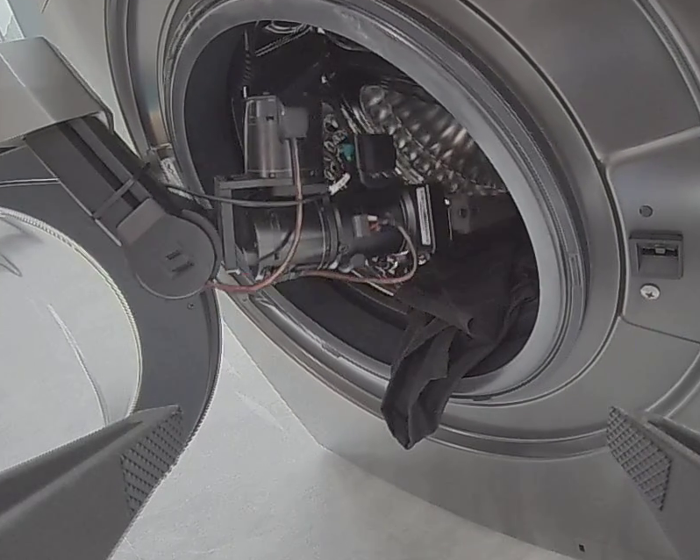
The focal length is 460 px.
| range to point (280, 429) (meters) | 0.823 |
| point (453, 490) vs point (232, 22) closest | point (232, 22) |
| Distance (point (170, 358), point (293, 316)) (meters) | 0.130 |
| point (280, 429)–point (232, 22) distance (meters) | 0.734 |
